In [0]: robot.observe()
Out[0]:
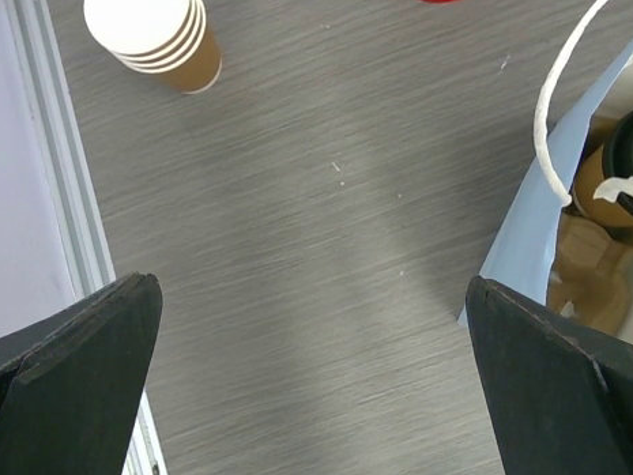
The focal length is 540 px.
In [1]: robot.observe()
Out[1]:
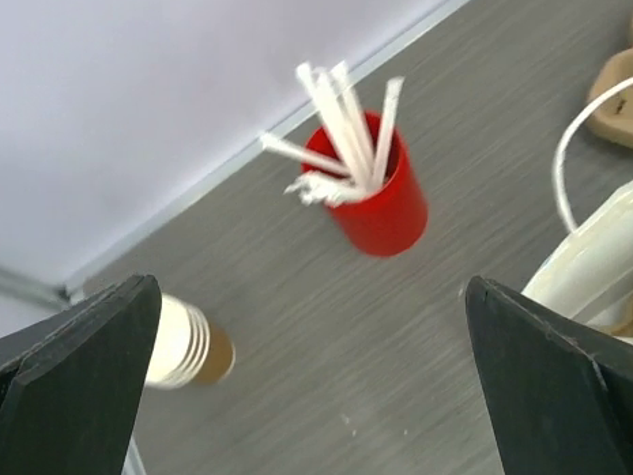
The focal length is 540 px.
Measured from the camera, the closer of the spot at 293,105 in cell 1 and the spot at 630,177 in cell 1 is the spot at 630,177 in cell 1.
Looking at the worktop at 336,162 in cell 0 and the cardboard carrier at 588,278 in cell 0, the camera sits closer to the cardboard carrier.
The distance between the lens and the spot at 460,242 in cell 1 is 61.6cm.
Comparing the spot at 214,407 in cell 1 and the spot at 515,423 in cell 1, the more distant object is the spot at 214,407 in cell 1.
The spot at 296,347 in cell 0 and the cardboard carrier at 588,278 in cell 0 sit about 26.4cm from each other.
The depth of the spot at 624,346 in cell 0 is 9.3cm.
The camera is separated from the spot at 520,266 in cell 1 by 58.3cm.
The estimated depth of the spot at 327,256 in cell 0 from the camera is 50.9cm.
